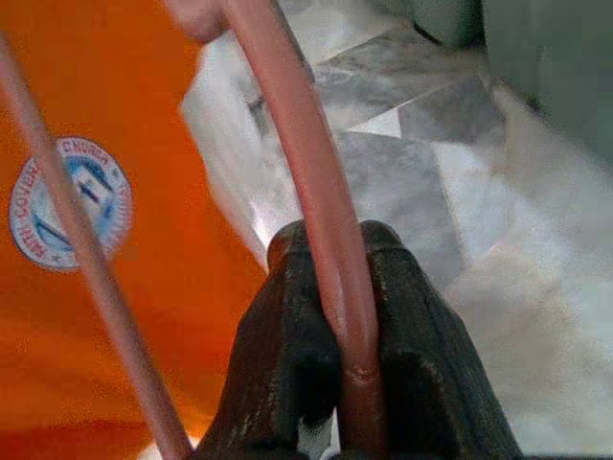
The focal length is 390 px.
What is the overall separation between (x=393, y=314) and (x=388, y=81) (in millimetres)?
1101

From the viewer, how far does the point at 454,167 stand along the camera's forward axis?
880 mm

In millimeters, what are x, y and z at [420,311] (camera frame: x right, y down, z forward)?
(18, 14, 62)

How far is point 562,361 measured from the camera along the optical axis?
66.0cm

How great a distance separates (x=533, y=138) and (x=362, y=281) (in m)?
0.959

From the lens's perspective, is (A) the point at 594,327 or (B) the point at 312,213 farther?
(A) the point at 594,327

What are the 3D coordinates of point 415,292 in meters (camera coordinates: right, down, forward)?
(0.018, 0.011, 0.065)

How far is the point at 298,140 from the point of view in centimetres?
6.2

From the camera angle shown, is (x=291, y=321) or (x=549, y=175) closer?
(x=291, y=321)

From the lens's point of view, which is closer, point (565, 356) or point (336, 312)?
point (336, 312)

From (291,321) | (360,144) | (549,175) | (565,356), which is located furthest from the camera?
(360,144)

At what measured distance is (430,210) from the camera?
85.1cm

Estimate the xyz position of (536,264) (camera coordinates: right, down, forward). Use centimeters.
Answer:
(44.7, 7.5, 74.7)

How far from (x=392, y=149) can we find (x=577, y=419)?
2.103 ft

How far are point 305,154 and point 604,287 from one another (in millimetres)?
842

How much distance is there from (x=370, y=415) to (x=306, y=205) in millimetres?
34

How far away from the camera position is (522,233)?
781 millimetres

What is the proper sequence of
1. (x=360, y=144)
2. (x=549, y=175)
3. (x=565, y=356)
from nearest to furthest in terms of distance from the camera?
(x=565, y=356)
(x=549, y=175)
(x=360, y=144)

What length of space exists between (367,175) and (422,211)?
16.6 cm

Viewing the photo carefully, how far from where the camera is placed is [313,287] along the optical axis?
0.066 m

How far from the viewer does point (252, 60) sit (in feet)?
0.210

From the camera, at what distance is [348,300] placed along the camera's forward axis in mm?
61

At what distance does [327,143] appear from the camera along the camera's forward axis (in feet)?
0.209
